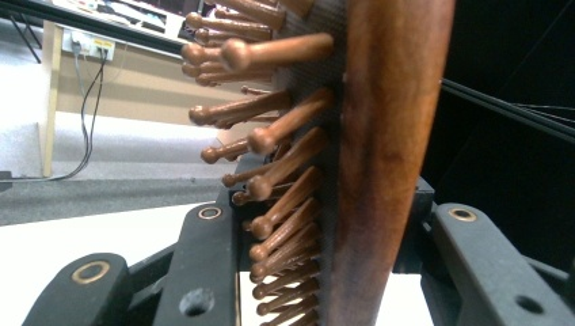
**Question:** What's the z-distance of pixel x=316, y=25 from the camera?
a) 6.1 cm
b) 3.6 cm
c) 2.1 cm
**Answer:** a

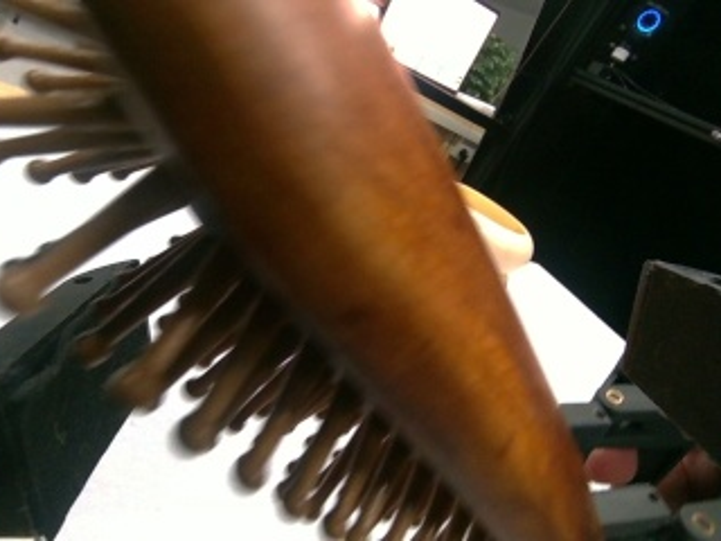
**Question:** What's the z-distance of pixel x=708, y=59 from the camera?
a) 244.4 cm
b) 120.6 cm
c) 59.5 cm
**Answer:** b

